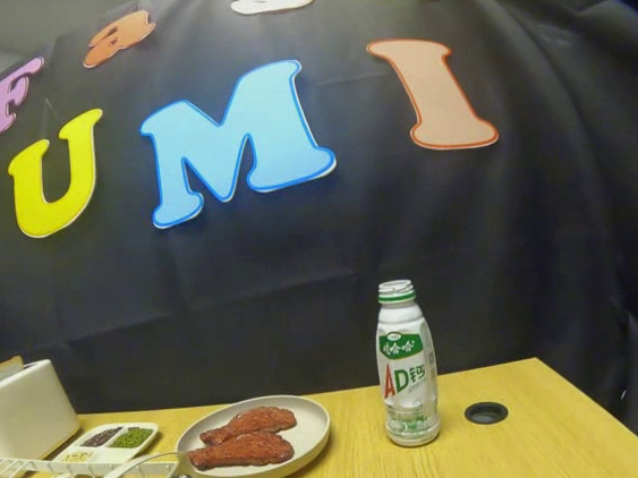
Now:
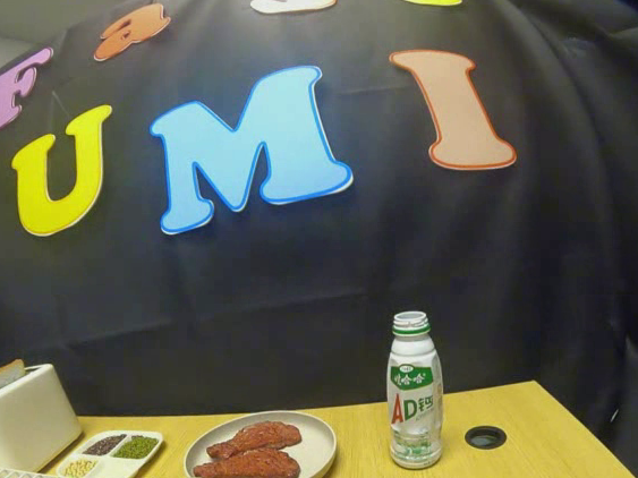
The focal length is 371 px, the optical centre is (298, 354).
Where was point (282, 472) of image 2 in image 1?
[275, 454]
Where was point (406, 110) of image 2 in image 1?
[386, 96]
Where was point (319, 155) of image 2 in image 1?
[302, 143]
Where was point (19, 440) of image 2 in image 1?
[16, 432]
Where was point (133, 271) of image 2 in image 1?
[127, 265]
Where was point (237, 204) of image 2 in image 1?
[225, 194]
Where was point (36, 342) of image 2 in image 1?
[36, 341]
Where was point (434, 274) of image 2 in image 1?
[423, 253]
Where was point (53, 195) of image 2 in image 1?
[49, 197]
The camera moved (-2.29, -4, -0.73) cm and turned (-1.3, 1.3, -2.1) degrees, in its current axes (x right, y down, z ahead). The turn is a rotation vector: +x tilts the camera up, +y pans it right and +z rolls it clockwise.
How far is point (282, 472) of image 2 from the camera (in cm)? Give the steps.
Match in image 1: (275, 454)
Lens distortion: too large to triangulate
Depth by eye ≈ 41.3 cm
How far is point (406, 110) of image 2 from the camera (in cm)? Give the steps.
Match in image 1: (386, 96)
Lens distortion: too large to triangulate
Depth by eye ≈ 44.2 cm
